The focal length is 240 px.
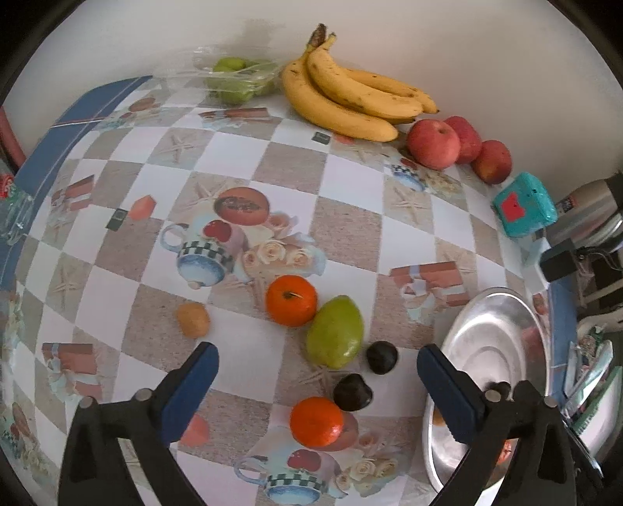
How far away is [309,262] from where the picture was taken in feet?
0.65

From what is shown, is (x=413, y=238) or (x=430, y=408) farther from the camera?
(x=413, y=238)

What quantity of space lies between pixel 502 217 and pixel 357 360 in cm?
32.1

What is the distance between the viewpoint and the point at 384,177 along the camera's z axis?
247mm

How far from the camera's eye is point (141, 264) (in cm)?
16.8

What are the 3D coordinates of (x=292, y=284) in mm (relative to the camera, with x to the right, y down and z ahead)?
(-16, 7, 162)

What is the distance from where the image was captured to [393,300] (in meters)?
0.20

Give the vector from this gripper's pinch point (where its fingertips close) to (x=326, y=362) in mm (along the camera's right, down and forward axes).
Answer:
(7, 24, 20)

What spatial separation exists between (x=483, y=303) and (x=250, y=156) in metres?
0.28

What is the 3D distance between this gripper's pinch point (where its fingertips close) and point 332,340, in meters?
0.02

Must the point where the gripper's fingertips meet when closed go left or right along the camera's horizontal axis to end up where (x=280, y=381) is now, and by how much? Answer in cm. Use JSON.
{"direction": "left", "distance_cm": 2.6}

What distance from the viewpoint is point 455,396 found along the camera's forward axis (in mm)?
69

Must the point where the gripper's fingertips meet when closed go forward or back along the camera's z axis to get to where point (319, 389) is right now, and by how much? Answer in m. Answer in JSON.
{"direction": "forward", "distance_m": 0.037}

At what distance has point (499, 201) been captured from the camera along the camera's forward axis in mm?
281

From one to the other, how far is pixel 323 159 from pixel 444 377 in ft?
0.76

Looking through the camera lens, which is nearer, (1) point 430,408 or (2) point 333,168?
(1) point 430,408

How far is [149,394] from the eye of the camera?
0.06 metres

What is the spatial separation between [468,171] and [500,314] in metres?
0.24

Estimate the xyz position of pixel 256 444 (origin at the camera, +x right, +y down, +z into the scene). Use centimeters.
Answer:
(-4.4, 12.8, 14.2)

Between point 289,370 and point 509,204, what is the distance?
37.1cm

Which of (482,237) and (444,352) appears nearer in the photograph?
(444,352)

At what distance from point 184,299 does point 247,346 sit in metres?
0.06

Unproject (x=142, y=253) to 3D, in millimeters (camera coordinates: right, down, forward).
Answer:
(-153, -18, 171)

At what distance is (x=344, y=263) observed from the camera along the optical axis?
0.670 ft

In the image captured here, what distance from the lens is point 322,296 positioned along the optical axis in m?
0.19

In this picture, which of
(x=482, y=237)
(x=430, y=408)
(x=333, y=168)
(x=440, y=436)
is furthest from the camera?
(x=482, y=237)

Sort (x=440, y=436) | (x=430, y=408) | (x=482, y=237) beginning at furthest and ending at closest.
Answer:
(x=482, y=237)
(x=440, y=436)
(x=430, y=408)
